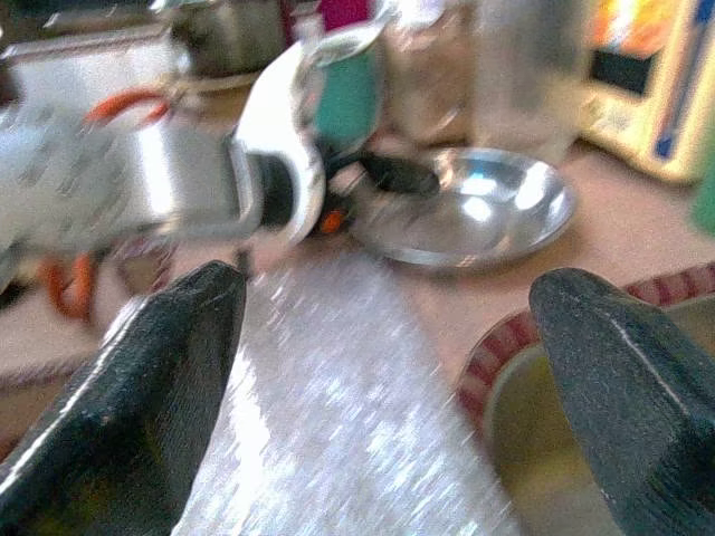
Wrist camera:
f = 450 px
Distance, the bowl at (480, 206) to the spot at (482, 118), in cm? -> approx. 11.3 cm
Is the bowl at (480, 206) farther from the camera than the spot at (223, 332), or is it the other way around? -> the bowl at (480, 206)
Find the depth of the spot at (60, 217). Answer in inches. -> approx. 7.6 in
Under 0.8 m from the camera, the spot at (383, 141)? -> yes
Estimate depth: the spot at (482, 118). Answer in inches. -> approx. 16.3 in
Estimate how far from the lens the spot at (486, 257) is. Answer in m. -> approx. 0.270 m
